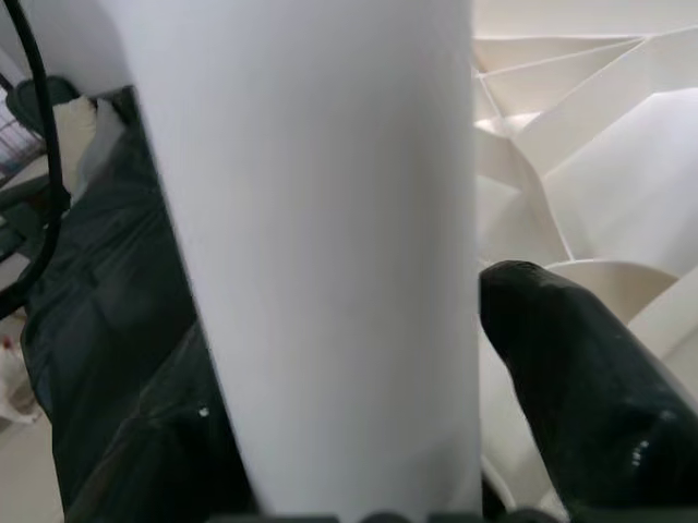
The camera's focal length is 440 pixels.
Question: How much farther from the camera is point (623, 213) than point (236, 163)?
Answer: 7.2 in

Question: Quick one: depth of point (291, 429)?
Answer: 2.3 in

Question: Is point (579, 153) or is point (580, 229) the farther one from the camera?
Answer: point (579, 153)

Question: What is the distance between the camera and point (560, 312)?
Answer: 2.8 in

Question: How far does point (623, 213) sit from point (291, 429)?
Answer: 9.6 in

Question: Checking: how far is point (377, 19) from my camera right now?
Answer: 2.0 in

